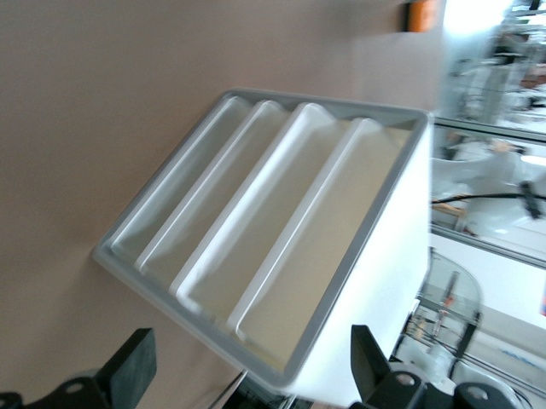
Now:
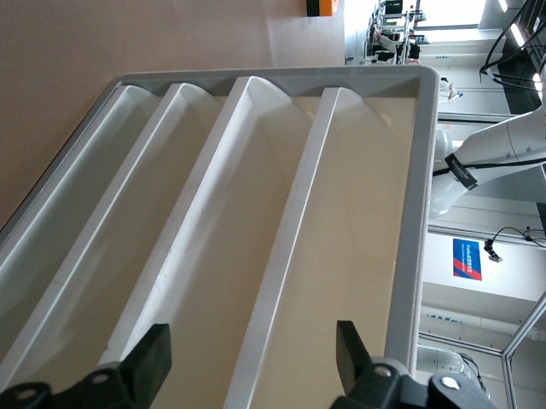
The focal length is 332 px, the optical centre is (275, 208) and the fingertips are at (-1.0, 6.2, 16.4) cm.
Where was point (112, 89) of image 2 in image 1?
[220, 99]
